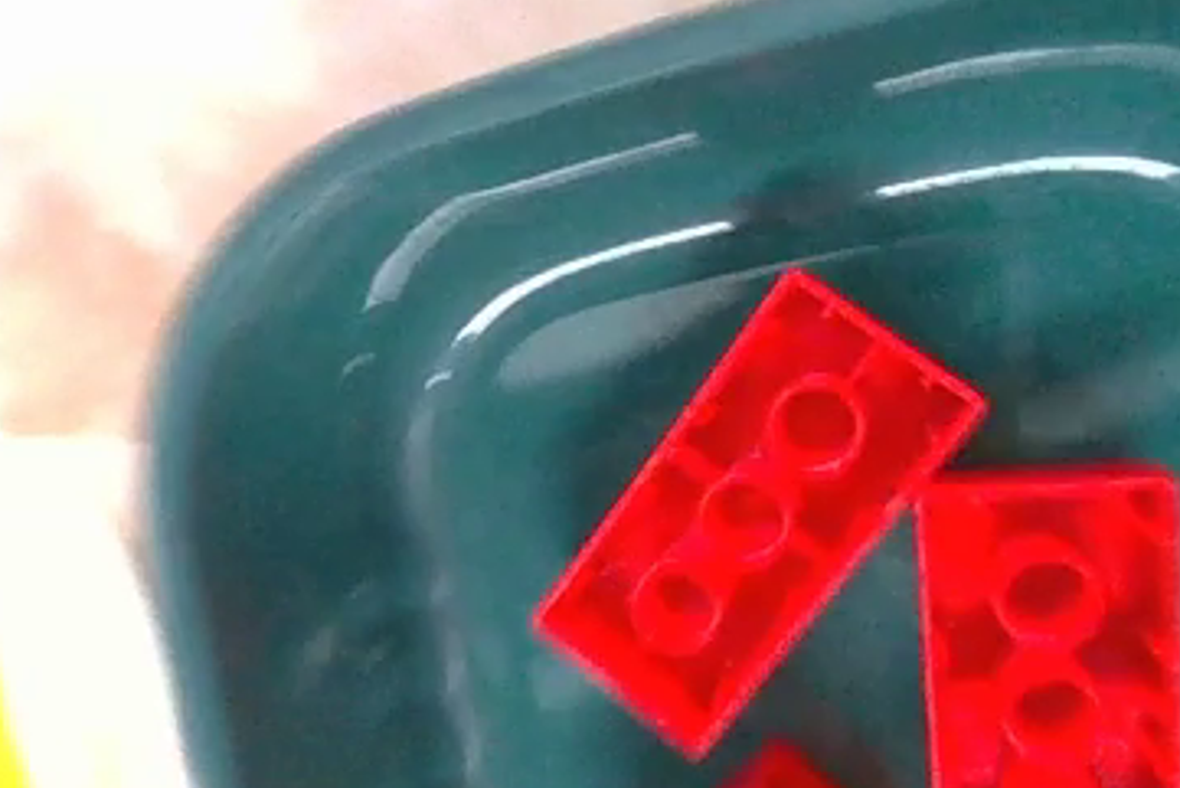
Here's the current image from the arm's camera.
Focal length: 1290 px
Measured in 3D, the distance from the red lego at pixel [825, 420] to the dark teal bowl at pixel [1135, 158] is five centimetres.
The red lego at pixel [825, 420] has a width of three centimetres.
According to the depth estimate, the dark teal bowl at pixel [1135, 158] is seventeen centimetres from the camera.
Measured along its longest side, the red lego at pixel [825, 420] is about six centimetres.
